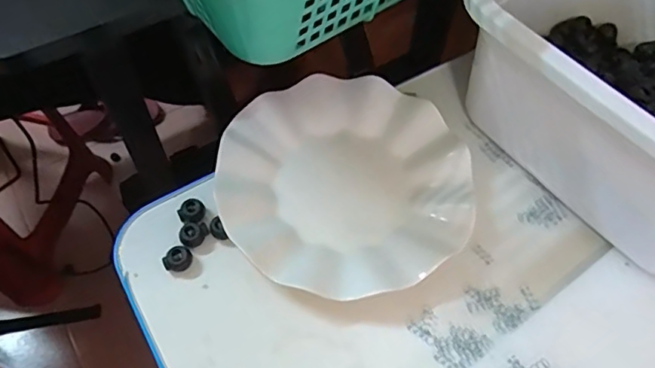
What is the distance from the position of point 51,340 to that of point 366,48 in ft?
2.785

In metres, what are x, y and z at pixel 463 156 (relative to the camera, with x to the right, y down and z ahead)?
(0.101, -0.020, 0.398)

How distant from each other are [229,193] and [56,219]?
0.722m

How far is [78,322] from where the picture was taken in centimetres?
101.5

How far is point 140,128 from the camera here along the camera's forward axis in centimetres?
124.3

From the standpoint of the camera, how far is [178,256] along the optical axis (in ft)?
1.201

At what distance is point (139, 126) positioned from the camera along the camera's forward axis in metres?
1.240

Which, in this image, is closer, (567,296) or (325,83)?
(567,296)

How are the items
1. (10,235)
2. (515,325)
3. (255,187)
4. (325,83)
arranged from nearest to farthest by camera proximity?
(515,325) < (255,187) < (325,83) < (10,235)

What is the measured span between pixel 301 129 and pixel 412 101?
0.091 meters

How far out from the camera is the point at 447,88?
1.523 feet

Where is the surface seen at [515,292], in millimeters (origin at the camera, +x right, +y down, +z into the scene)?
(130, 75, 371)

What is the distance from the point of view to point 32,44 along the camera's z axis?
0.343 m

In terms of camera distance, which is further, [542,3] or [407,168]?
[542,3]

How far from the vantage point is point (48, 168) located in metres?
1.183

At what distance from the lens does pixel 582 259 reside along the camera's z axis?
384 millimetres

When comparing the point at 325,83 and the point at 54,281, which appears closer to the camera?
the point at 325,83

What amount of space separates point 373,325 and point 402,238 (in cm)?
6.6

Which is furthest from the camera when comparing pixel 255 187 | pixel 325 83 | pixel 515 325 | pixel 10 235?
pixel 10 235

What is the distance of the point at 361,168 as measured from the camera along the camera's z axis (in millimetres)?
417

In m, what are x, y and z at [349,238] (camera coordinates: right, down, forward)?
(0.016, 0.039, 0.382)

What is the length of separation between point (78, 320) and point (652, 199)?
3.285 ft

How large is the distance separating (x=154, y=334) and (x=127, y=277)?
47 millimetres
